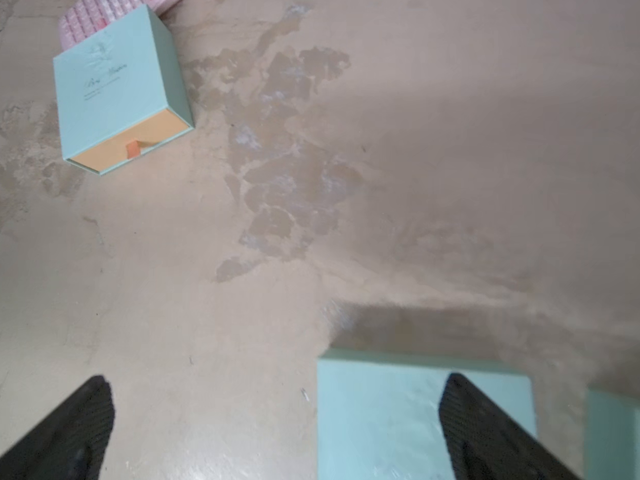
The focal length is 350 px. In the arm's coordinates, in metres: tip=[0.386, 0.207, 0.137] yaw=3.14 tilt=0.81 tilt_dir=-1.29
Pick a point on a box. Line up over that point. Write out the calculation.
Box: pixel (124, 111)
Spot straight below the gripper: (325, 364)
Gap right in the picture ≈ -0.141 m
Gap up in the picture ≈ 0.157 m
Picture right, in the arm's axes = (cos(yaw), sin(yaw)) = (cos(3.14), sin(3.14)) = (-1.000, 0.002)
Picture up, in the arm's axes = (-sin(yaw), cos(yaw)) = (-0.002, -1.000)
Move = gap right × picture right + gap up × picture up = -0.141 × (-1.000, 0.002) + 0.157 × (-0.002, -1.000) = (0.141, -0.157) m
Target = tip + move = (0.386, 0.207) + (0.141, -0.157) = (0.527, 0.050) m
Length of the move = √(0.141² + (-0.157)²) = 0.211 m
Lined up already (within 0.02 m)? 0.211 ≥ 0.02, so no
